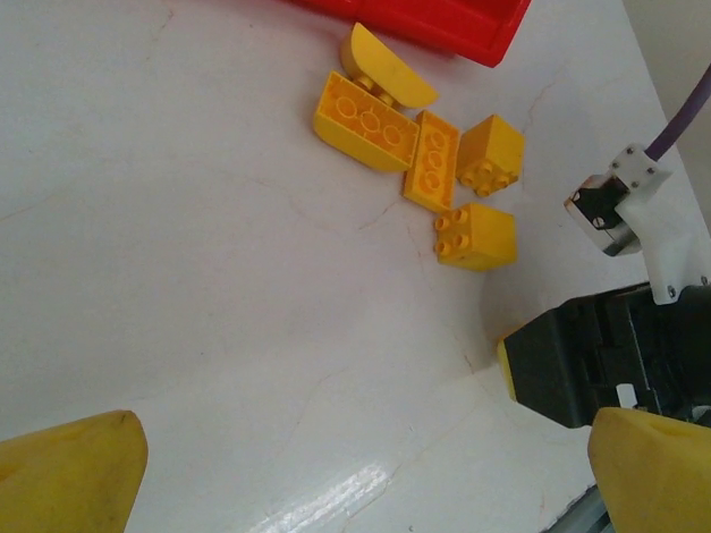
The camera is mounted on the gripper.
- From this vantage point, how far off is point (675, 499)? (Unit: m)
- ~0.069 m.
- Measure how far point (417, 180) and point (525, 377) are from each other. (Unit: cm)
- ~13.3 cm.
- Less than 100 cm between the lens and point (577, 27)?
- Yes.
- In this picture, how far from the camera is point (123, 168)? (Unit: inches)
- ~7.9 in.
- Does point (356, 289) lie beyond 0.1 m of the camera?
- Yes.
